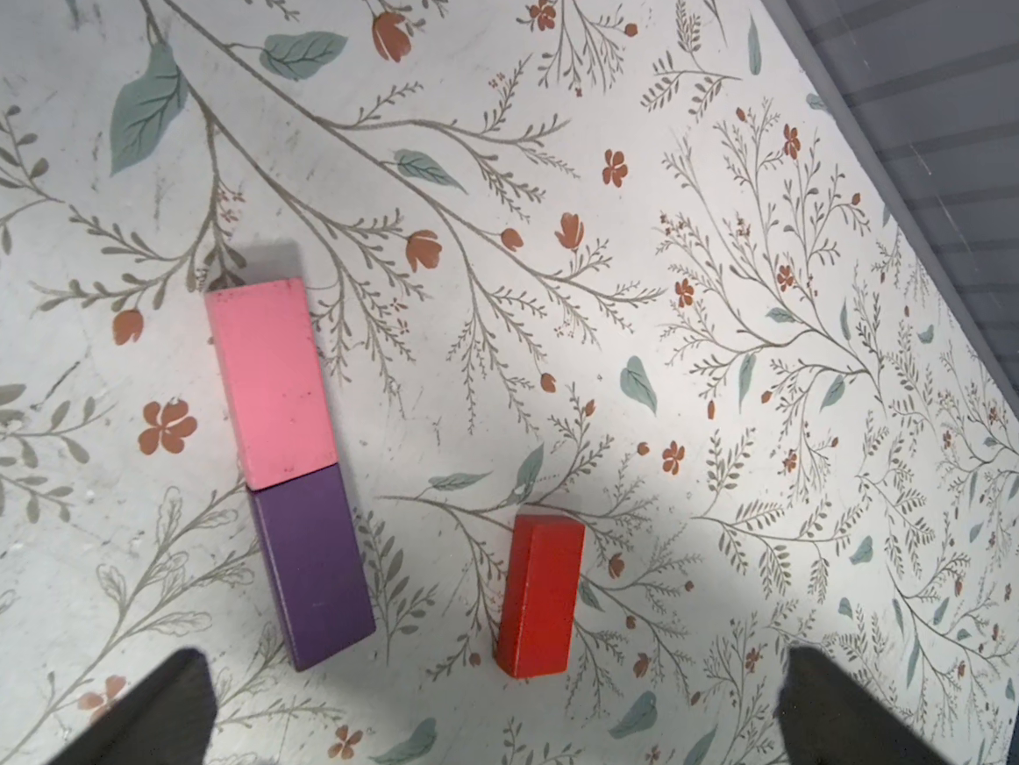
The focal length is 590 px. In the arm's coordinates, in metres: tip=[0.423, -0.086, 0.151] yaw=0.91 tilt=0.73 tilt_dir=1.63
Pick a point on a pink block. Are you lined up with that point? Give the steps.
Pink block: at (271, 380)
Going straight down, the gripper lands at: (295, 506)
Gap right in the picture ~ -0.007 m
Gap up in the picture ~ 0.039 m
Picture right, in the arm's axes = (cos(yaw), sin(yaw)) = (cos(0.91), sin(0.91)) = (0.614, 0.790)
Picture up, in the arm's axes = (-sin(yaw), cos(yaw)) = (-0.790, 0.614)
Move = gap right * picture right + gap up * picture up = -0.007 * (0.614, 0.790) + 0.039 * (-0.790, 0.614) = (-0.035, 0.018) m
New position = tip + move = (0.423, -0.086) + (-0.035, 0.018) = (0.388, -0.068) m
Length of the move = sqrt((-0.035)**2 + 0.018**2) = 0.039 m
Lined up (within 0.02 m)? 0.039 >= 0.02, so no
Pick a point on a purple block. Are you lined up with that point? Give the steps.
Purple block: at (310, 564)
Going straight down, the gripper lands at: (295, 506)
Gap right in the picture ~ 0.006 m
Gap up in the picture ~ -0.019 m
Picture right, in the arm's axes = (cos(yaw), sin(yaw)) = (cos(0.91), sin(0.91)) = (0.614, 0.790)
Picture up, in the arm's axes = (-sin(yaw), cos(yaw)) = (-0.790, 0.614)
Move = gap right * picture right + gap up * picture up = 0.006 * (0.614, 0.790) + (-0.019) * (-0.790, 0.614) = (0.019, -0.007) m
New position = tip + move = (0.423, -0.086) + (0.019, -0.007) = (0.442, -0.093) m
Length of the move = sqrt(0.019**2 + (-0.007)**2) = 0.02025 m
Lined up (within 0.02 m)? 0.02025 >= 0.02, so no
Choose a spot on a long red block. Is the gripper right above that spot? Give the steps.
Long red block: at (538, 595)
Going straight down, the gripper lands at: (295, 506)
Gap right in the picture ~ 0.099 m
Gap up in the picture ~ -0.049 m
Picture right, in the arm's axes = (cos(yaw), sin(yaw)) = (cos(0.91), sin(0.91)) = (0.614, 0.790)
Picture up, in the arm's axes = (-sin(yaw), cos(yaw)) = (-0.790, 0.614)
Move = gap right * picture right + gap up * picture up = 0.099 * (0.614, 0.790) + (-0.049) * (-0.790, 0.614) = (0.099, 0.048) m
New position = tip + move = (0.423, -0.086) + (0.099, 0.048) = (0.522, -0.038) m
Length of the move = sqrt(0.099**2 + 0.048**2) = 0.110 m
Lined up (within 0.02 m)? 0.110 >= 0.02, so no
